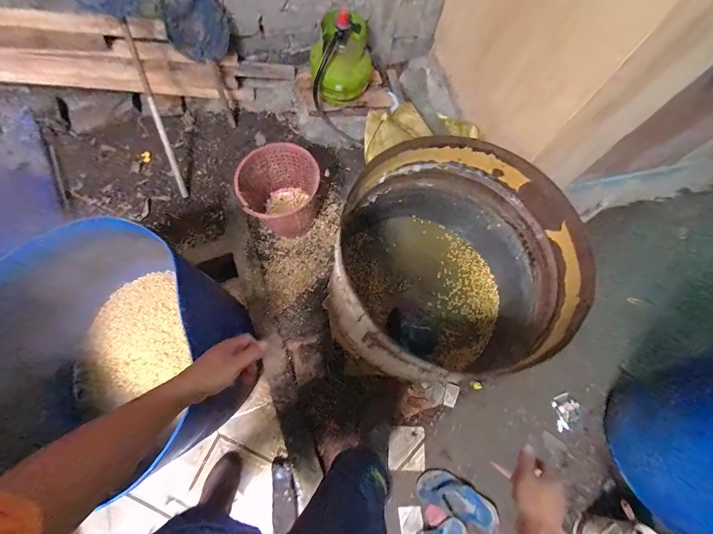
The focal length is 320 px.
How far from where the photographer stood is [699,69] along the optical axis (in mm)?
951

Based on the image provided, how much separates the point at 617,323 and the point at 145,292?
1903mm

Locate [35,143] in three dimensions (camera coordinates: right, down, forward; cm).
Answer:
(-129.9, -49.8, 130.8)

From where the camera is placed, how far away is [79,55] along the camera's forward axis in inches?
47.07

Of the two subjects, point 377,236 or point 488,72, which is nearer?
point 377,236

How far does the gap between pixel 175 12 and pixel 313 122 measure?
0.623m

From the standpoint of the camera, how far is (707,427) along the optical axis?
1.036m

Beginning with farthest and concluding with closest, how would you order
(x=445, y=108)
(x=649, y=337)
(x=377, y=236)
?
1. (x=445, y=108)
2. (x=649, y=337)
3. (x=377, y=236)

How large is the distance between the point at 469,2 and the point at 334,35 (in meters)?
0.588

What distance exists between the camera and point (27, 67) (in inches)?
45.25

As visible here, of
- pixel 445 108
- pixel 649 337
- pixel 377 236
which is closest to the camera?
pixel 377 236

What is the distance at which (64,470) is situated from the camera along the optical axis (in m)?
0.355

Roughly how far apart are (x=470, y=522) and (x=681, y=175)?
6.091 ft

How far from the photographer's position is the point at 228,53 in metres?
1.373

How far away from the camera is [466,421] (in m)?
1.208

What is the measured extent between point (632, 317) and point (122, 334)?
6.498 feet

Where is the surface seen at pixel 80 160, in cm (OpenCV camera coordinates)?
(-117.5, -45.3, 137.7)

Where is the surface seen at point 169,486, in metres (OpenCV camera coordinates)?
(-0.667, 0.784, 1.156)

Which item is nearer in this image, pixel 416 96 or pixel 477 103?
pixel 477 103

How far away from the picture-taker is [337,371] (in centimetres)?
115.9

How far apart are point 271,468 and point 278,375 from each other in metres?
0.345

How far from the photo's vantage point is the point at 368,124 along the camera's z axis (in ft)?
4.536

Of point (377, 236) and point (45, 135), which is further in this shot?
point (45, 135)
